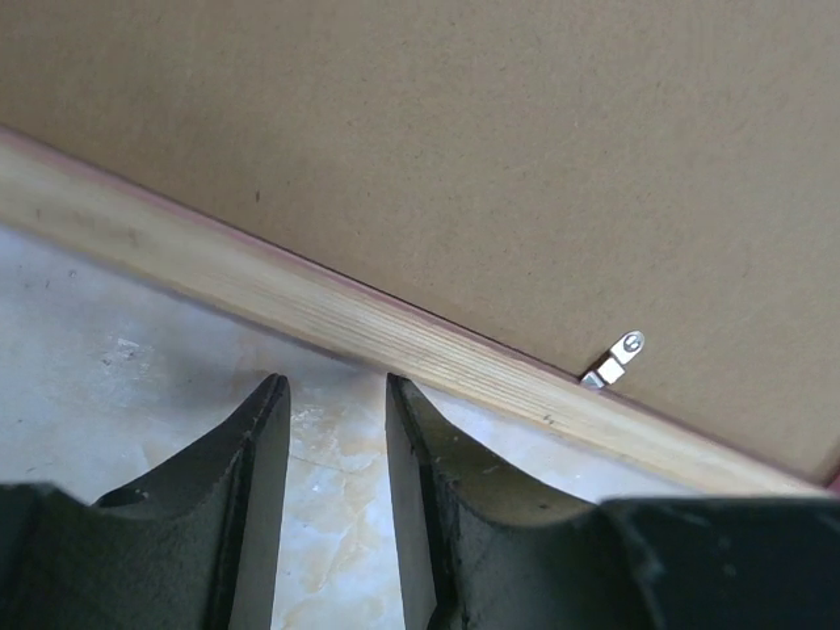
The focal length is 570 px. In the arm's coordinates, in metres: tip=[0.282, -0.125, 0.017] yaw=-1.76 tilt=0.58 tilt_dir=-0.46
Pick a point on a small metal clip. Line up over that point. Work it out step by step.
Small metal clip: pixel (608, 368)
Spot straight below the gripper: (333, 379)
Offset right in the image ~ 0.082 m
Offset up in the image ~ -0.002 m
Image right, in the arm's axes = (cos(yaw), sin(yaw)) = (cos(-1.76), sin(-1.76)) = (-0.188, -0.982)
Image up, in the arm's axes = (-sin(yaw), cos(yaw)) = (0.982, -0.188)
Move = offset right * image right + offset up * image up = 0.082 * (-0.188, -0.982) + (-0.002) * (0.982, -0.188) = (-0.017, -0.080) m
Goal = tip + move = (0.282, -0.125) + (-0.017, -0.080) = (0.265, -0.205) m
Distance to move = sqrt((-0.017)**2 + (-0.080)**2) = 0.082 m
Lined up before moving (within 0.02 m)? 0.082 >= 0.02, so no
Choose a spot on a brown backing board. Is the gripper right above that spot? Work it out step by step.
Brown backing board: pixel (584, 169)
Spot straight below the gripper: (333, 379)
Offset right in the image ~ 0.063 m
Offset up in the image ~ 0.056 m
Image right, in the arm's axes = (cos(yaw), sin(yaw)) = (cos(-1.76), sin(-1.76)) = (-0.188, -0.982)
Image up, in the arm's axes = (-sin(yaw), cos(yaw)) = (0.982, -0.188)
Move = offset right * image right + offset up * image up = 0.063 * (-0.188, -0.982) + 0.056 * (0.982, -0.188) = (0.043, -0.072) m
Goal = tip + move = (0.282, -0.125) + (0.043, -0.072) = (0.325, -0.197) m
Distance to move = sqrt(0.043**2 + (-0.072)**2) = 0.084 m
Lined up (within 0.02 m)? 0.084 >= 0.02, so no
